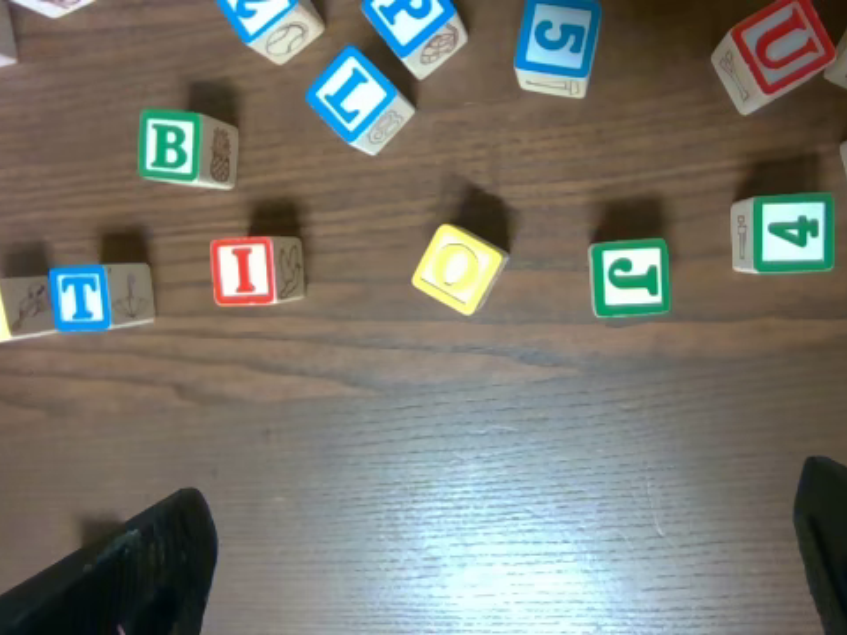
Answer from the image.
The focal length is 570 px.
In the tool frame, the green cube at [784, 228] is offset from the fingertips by 11.5 centimeters right, 1.0 centimeters up and 14.4 centimeters forward.
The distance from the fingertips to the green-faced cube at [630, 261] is 15.7 centimeters.
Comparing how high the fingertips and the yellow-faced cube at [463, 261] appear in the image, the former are lower.
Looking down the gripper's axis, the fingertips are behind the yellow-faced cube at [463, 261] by 15.5 centimeters.
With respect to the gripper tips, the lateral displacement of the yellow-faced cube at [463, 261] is 1.1 centimeters left.
